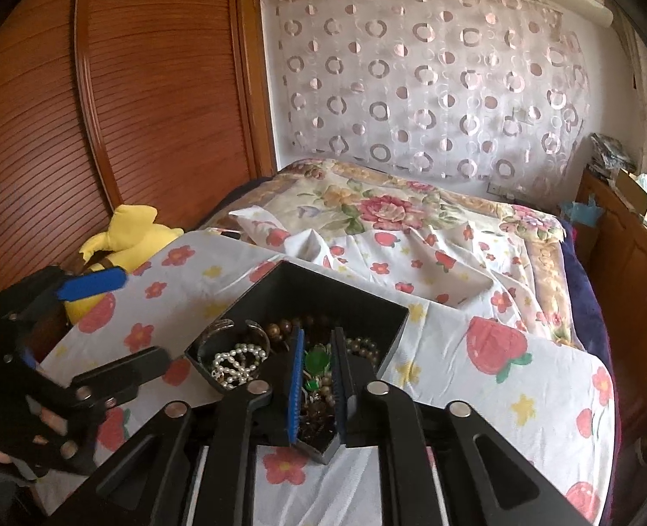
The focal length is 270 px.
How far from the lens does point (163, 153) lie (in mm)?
748

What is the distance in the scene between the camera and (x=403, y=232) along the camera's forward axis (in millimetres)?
862

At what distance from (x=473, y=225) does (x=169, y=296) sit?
886 millimetres

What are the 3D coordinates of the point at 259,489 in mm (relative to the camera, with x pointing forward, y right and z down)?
(139, -46, 166)

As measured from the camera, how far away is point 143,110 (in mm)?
610

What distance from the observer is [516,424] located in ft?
0.51

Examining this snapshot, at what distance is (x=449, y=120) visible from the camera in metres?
1.46

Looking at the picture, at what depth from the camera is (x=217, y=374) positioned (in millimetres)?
171

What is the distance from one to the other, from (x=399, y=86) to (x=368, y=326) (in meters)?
1.82

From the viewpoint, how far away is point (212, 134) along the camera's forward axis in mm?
932

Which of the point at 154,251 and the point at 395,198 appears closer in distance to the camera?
the point at 154,251

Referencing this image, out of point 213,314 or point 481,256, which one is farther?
point 481,256

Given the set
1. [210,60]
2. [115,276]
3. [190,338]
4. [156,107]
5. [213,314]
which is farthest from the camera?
[210,60]

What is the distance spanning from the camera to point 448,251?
0.75 m

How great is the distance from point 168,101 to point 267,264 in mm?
811

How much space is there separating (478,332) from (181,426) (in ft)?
0.89

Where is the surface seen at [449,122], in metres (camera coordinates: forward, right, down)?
(1.470, 0.849, -0.950)

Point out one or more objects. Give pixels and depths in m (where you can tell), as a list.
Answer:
- green-stone chain necklace [317,359]
- wooden wardrobe [146,108]: 0.619 m
